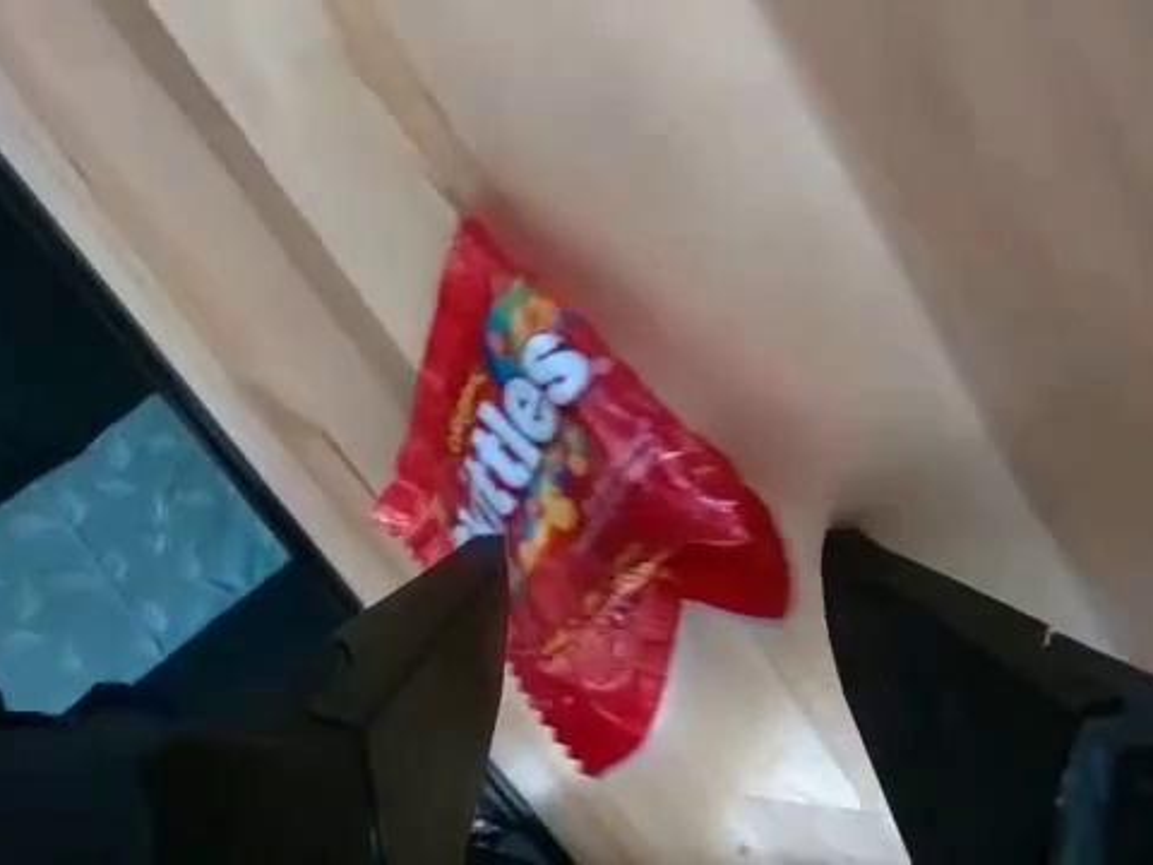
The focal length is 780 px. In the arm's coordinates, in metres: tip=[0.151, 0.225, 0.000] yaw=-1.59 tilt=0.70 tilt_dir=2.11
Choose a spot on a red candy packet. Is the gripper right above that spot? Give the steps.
Red candy packet: pixel (580, 532)
Going straight down, the gripper lands at: (681, 565)
Offset right in the image ≈ -0.014 m
Offset up in the image ≈ 0.003 m
Image right, in the arm's axes = (cos(yaw), sin(yaw)) = (cos(-1.59), sin(-1.59)) = (-0.019, -1.000)
Image up, in the arm's axes = (-sin(yaw), cos(yaw)) = (1.000, -0.019)
Move = offset right · image right + offset up · image up = -0.014 · (-0.019, -1.000) + 0.003 · (1.000, -0.019) = (0.003, 0.014) m
Goal = tip + move = (0.151, 0.225) + (0.003, 0.014) = (0.154, 0.239) m
Length of the move = √(0.003² + 0.014²) = 0.014 m
Lined up (within 0.02 m)? 0.014 < 0.02, so yes
